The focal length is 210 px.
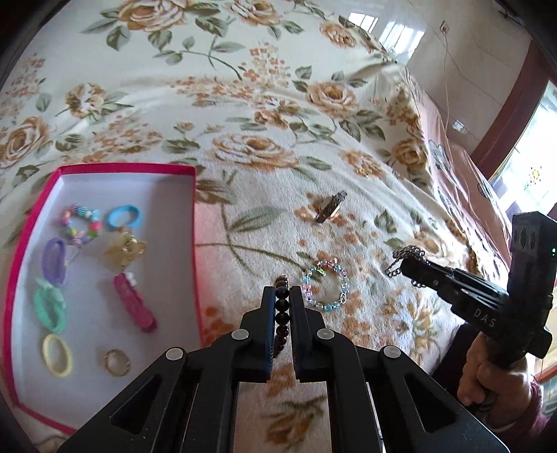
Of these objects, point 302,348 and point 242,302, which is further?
point 242,302

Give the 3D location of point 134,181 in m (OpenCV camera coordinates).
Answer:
(-0.191, -0.074, 0.223)

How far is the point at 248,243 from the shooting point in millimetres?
236

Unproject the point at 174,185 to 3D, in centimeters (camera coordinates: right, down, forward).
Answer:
(-13.7, -6.7, 24.2)

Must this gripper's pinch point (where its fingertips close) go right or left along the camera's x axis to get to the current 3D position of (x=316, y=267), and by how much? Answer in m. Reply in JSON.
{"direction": "right", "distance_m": 0.040}

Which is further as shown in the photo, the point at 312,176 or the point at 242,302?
the point at 312,176

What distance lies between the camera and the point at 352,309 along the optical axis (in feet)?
0.707

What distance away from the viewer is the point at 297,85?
495mm

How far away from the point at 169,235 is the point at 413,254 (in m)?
0.247

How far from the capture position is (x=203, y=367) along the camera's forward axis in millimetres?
65

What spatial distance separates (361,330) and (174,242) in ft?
0.699

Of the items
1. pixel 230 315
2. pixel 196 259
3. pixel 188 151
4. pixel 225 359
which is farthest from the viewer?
pixel 188 151

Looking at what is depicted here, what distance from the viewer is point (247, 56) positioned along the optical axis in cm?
38.9

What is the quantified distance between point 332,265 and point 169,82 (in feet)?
1.644

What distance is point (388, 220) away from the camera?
356 millimetres

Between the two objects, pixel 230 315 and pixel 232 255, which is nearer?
pixel 230 315

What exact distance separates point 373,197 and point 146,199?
14.53 inches

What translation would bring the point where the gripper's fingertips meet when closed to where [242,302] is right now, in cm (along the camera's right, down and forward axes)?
(-3.7, 2.4, 5.9)

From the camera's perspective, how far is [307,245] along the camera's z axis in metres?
0.263

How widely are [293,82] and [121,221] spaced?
0.557 metres

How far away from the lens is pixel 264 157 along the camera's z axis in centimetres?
33.7

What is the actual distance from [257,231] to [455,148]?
140.9 cm

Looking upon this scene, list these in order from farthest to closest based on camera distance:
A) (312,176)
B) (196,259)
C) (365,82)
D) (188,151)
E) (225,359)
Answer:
(365,82) > (312,176) > (188,151) > (196,259) > (225,359)

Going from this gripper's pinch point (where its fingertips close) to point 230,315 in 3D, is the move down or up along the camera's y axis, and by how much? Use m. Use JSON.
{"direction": "down", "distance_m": 0.033}

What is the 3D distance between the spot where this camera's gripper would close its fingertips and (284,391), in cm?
9.3

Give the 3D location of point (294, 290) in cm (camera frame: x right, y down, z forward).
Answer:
(0.7, 2.9, 11.8)

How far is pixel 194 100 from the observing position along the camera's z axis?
0.380 metres
